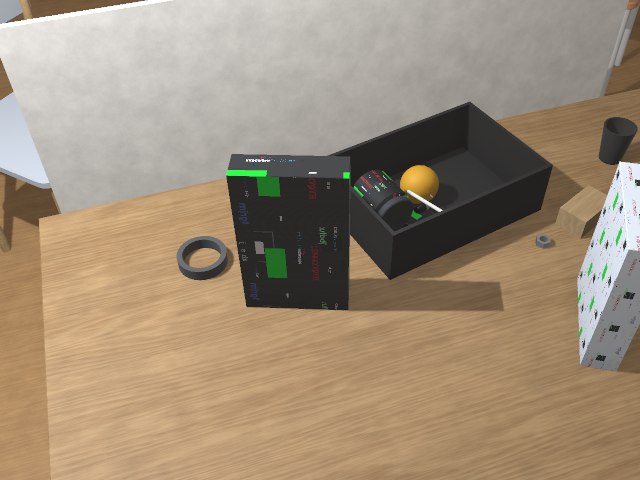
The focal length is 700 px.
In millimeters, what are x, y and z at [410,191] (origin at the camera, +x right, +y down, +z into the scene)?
(185, -99, 1421)

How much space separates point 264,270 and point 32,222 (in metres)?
1.477

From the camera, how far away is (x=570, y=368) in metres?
1.184

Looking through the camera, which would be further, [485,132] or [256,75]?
[256,75]

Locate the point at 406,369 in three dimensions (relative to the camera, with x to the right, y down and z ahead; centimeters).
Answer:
(14.8, 22.1, 119.0)

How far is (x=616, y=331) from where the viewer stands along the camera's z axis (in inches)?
43.63

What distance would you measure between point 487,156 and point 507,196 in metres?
0.206

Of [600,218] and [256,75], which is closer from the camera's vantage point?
[600,218]

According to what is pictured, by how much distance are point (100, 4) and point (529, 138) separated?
2640 mm

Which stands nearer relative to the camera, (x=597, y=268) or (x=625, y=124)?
(x=597, y=268)

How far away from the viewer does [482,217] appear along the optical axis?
1.362 meters

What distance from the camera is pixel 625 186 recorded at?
1.078 m

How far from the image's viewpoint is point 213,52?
5.539 feet

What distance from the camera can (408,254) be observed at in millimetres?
1310

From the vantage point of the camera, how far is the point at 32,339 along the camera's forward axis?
2.039 metres

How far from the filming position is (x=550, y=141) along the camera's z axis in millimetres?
1623

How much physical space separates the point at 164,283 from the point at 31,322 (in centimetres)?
94.7

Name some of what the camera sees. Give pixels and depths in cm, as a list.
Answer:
- box (292, 229): 114.2 cm
- block (581, 211): 138.9 cm
